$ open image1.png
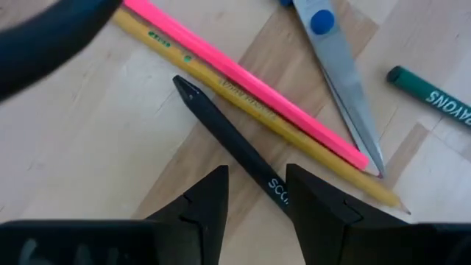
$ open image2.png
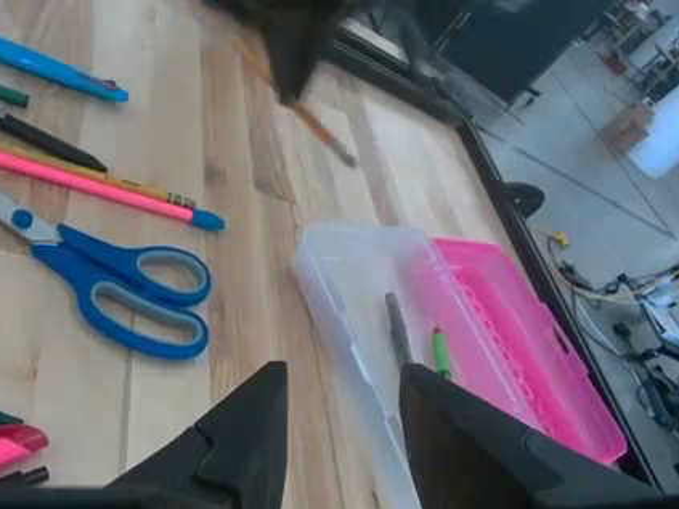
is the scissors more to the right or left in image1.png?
Right.
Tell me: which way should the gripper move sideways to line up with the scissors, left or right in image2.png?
Left.
